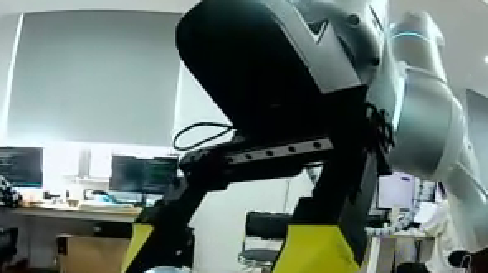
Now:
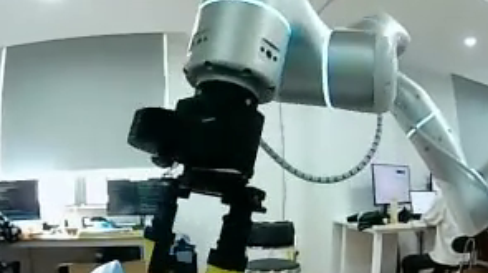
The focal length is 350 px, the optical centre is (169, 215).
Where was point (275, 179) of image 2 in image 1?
hidden
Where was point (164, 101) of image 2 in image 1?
[178, 83]
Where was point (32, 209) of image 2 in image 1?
[34, 176]
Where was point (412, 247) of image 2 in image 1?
[409, 255]
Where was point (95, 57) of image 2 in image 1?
[112, 31]
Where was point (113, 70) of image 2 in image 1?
[129, 46]
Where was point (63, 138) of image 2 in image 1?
[73, 109]
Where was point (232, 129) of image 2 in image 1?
moved
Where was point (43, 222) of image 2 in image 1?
[45, 191]
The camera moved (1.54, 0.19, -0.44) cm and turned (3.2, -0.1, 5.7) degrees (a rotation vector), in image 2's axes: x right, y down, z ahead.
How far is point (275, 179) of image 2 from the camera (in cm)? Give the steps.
Match in image 1: hidden, so can't triangulate
Estimated depth ≈ 298.3 cm
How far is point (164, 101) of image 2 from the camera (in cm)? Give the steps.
Match in image 1: (178, 83)
Lens distortion: too large to triangulate
Estimated depth ≈ 294.6 cm
